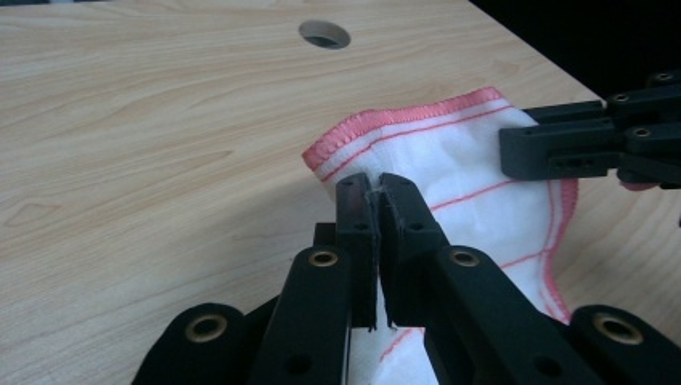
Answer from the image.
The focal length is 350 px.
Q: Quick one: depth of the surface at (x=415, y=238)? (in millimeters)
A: 78mm
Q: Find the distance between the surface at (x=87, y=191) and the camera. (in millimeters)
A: 182mm
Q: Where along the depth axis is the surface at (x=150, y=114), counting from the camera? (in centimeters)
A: 22.3cm
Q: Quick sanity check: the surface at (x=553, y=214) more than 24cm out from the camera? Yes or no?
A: No
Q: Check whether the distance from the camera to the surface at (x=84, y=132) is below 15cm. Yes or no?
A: No
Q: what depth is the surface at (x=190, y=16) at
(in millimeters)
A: 298mm
